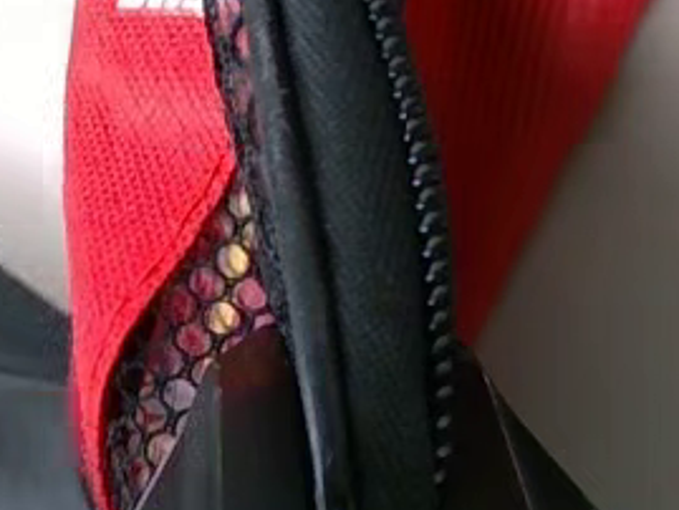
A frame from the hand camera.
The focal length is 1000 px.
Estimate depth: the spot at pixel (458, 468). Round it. 3 inches
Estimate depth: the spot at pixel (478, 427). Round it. 3 inches
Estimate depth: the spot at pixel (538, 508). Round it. 3 inches
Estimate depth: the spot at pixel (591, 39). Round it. 4 inches
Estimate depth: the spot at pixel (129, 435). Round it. 4 inches
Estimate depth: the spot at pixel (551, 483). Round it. 3 inches
